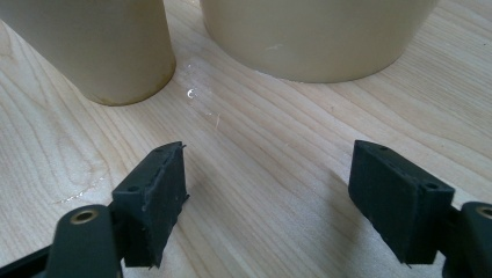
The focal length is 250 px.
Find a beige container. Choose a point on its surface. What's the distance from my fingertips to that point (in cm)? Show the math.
Where the fingertips would meet: at (265, 153), depth ≈ 11.2 cm
Beige container: at (308, 41), depth ≈ 11.4 cm
Ahead = object depth − fingertip depth = 11.4 − 11.2 = 0.2 cm
Right of the fingertips ≈ 1.9 cm
Down from the fingertips ≈ -5.1 cm
Straight-line distance = √(ahead² + right² + down²) = √(0.2² + 1.9² + (-5.1)²) = 5.4 cm
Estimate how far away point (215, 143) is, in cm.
11.7
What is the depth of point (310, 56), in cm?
12.1
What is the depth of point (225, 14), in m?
0.12
